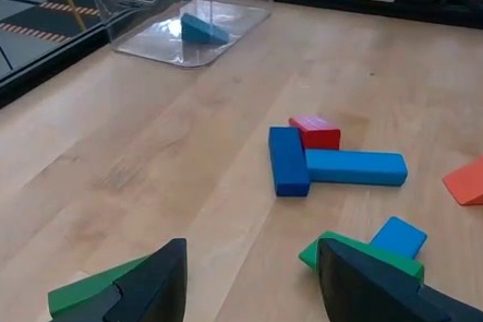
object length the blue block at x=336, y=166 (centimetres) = 7
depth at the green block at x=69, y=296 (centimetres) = 19
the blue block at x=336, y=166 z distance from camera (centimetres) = 27
